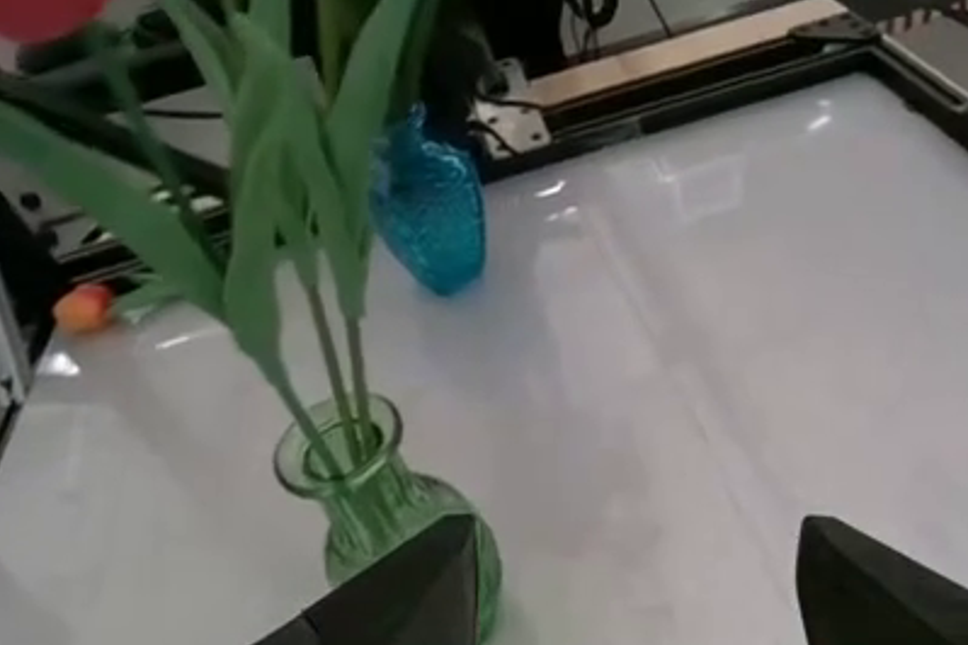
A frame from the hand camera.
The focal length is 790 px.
Query: What is the current distance between the fingertips and the stem @ (345, 406)? Use millimetres.
Result: 213 millimeters
Query: Where is the green vase left-right relative to the gripper fingers, and how far? Use millimetres.
Result: 84 millimeters to the left
Query: Still short of the green vase after the jaws advance 80 millimeters straight ahead? (Y/N)
Result: Y
